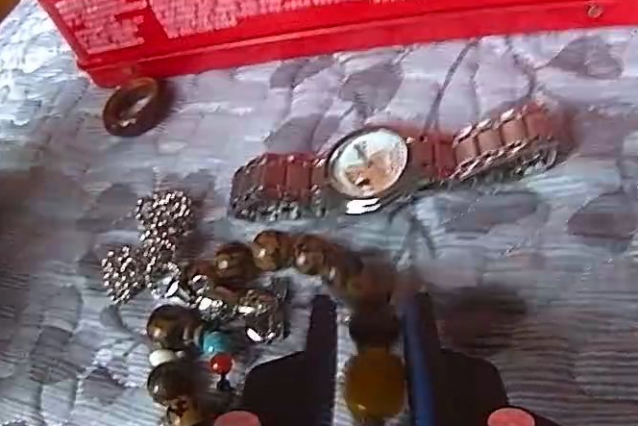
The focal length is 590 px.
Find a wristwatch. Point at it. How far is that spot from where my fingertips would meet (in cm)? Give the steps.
Where the fingertips would meet: pixel (373, 323), depth ≈ 12.9 cm
Wristwatch: pixel (370, 170), depth ≈ 16.6 cm
Forward = object depth - fingertip depth = 16.6 - 12.9 = 3.7 cm
Right of the fingertips ≈ -0.1 cm
Down from the fingertips ≈ -3.4 cm
Straight-line distance = √(forward² + right² + down²) = √(3.7² + (-0.1)² + (-3.4)²) = 5.0 cm
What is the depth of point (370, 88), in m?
0.199
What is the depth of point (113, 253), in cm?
18.1
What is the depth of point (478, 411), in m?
0.080
